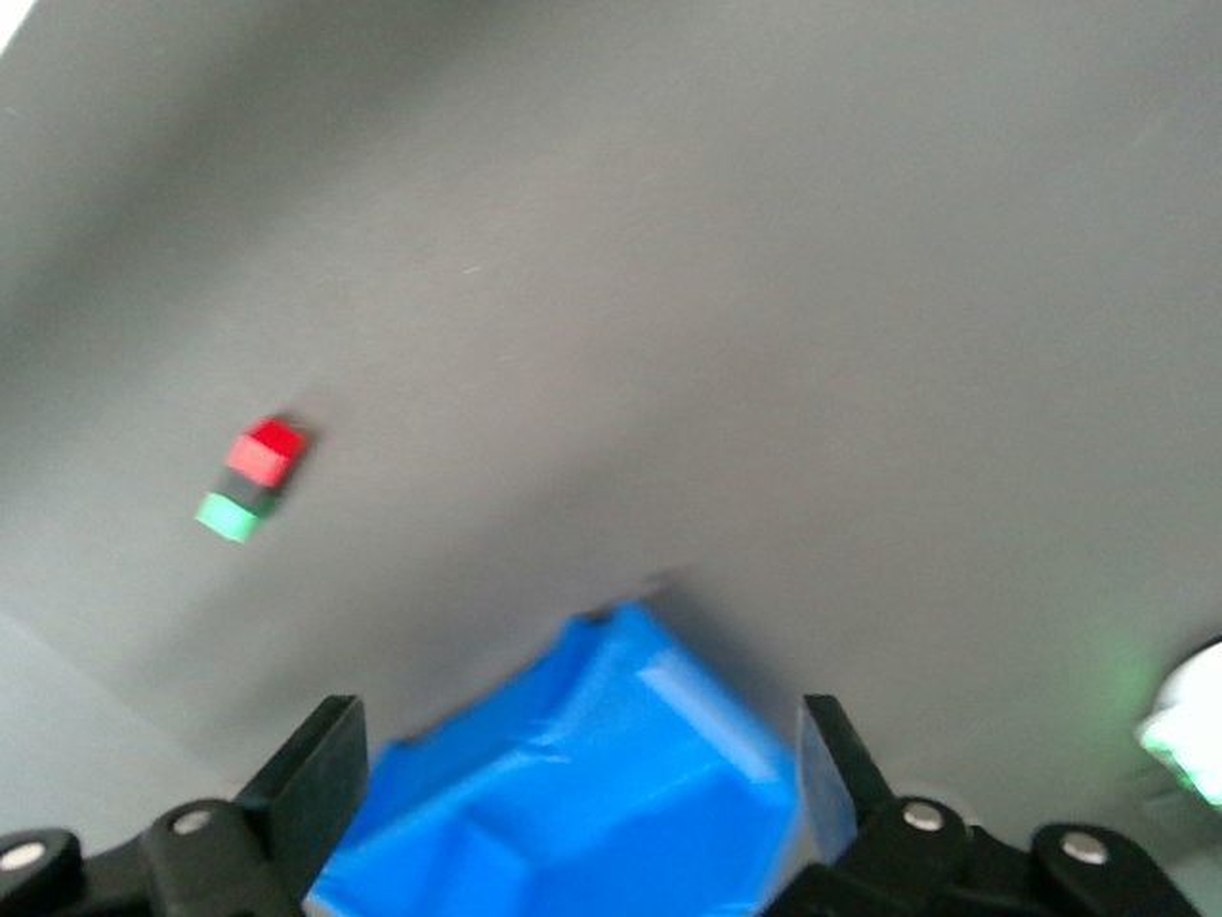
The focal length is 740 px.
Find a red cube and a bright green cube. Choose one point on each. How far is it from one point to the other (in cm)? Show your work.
Red cube: pixel (264, 453), depth: about 58.7 cm
Bright green cube: pixel (231, 520), depth: about 62.0 cm
Difference across the image: about 7.1 cm
Depth difference = 62.0 - 58.7 = 3.3 cm
Distance = sqrt(difference across the image^2 + depth difference^2) = sqrt(7.1^2 + 3.3^2) = 7.8 cm
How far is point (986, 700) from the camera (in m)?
0.68
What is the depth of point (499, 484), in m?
0.62
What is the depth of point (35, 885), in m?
0.09
